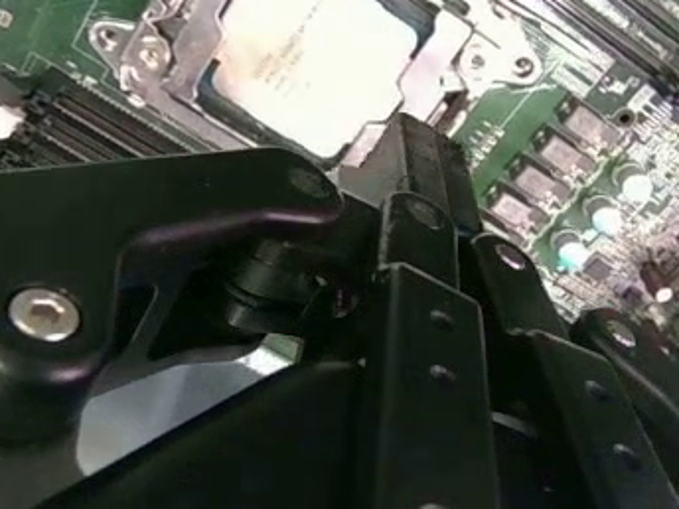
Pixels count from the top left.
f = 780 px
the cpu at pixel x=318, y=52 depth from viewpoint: 20 cm
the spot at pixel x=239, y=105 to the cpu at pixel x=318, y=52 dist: 3 cm
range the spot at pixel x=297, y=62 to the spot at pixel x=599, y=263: 11 cm
